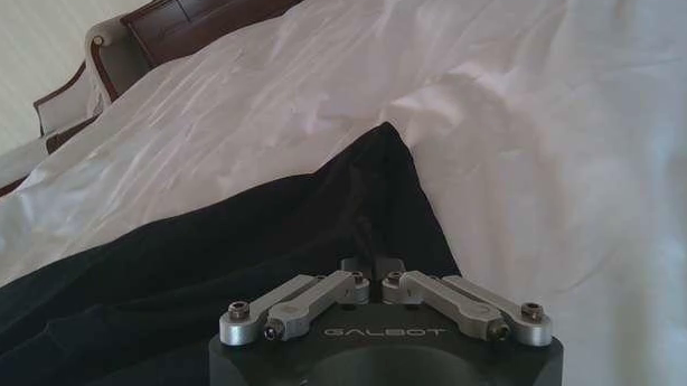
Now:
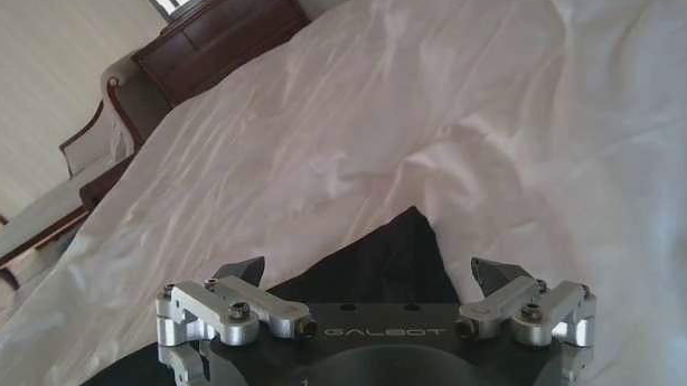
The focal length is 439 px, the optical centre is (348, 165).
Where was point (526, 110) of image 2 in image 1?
[521, 54]
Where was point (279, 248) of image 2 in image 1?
[245, 176]
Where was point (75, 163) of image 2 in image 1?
[48, 122]
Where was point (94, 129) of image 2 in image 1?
[72, 89]
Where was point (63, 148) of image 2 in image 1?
[37, 105]
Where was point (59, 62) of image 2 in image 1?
[44, 15]
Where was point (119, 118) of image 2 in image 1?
[99, 77]
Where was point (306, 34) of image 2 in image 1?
[301, 5]
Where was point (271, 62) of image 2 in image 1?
[263, 28]
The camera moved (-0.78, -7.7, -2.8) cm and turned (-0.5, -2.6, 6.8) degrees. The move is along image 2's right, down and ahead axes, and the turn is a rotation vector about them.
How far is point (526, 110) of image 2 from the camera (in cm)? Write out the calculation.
In image 1: (521, 54)
Lens distortion: small
Corrected for the turn = (521, 54) rotated by (0.5, 2.6, -6.8) degrees = (530, 26)
Disparity in y = 26 - 110 = -84 px
Pixels from centre = 26 - 165 = -139 px
Depth = (focal length * move down - pixels from centre * move ahead) / disparity = (439 * (-7.7) - (-139) * (-2.8)) / (-84) = (-3380.3 - 389.2) / (-84) = -3769.5 / (-84) = 44.9 cm
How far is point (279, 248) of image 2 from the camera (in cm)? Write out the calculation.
In image 1: (245, 176)
Lens distortion: small
Corrected for the turn = (245, 176) rotated by (0.5, 2.6, -6.8) degrees = (268, 183)
Disparity in y = 183 - 248 = -65 px
Pixels from centre = 183 - 165 = 18 px
Depth = (focal length * move down - pixels from centre * move ahead) / disparity = (439 * (-7.7) - 18 * (-2.8)) / (-65) = (-3380.3 - (-50.4)) / (-65) = -3329.9 / (-65) = 51.2 cm
